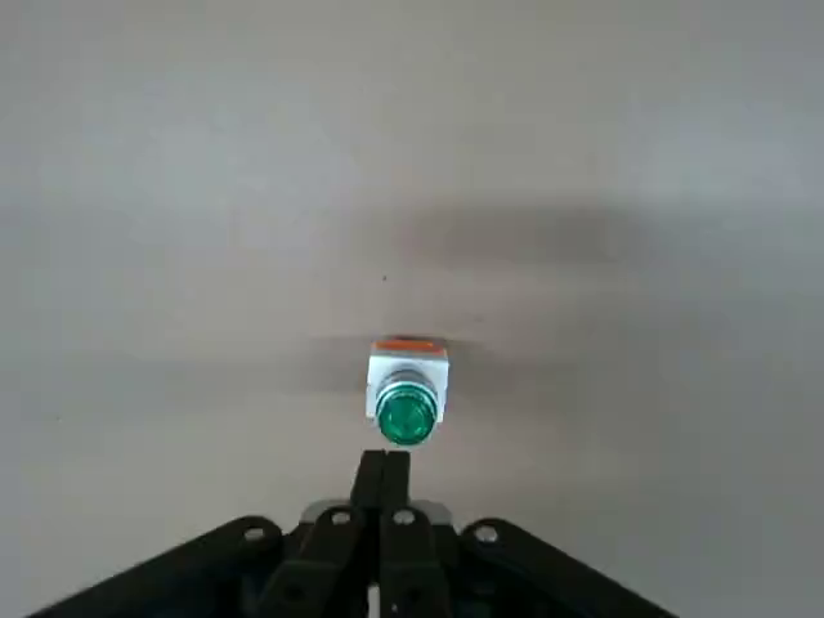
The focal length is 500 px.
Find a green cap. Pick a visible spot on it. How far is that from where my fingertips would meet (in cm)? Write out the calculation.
Where the fingertips would meet: pixel (387, 478), depth: about 15.6 cm
Green cap: pixel (407, 411), depth: about 20.2 cm
Ahead = object depth - fingertip depth = 20.2 - 15.6 = 4.6 cm
Right of the fingertips: about 0.6 cm
Down from the fingertips: about -1.2 cm
Straight-line distance = sqrt(ahead^2 + right^2 + down^2) = sqrt(4.6^2 + 0.6^2 + (-1.2)^2) = 4.8 cm
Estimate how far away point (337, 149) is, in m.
0.25
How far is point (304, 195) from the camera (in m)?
0.25
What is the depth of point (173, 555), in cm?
9.6
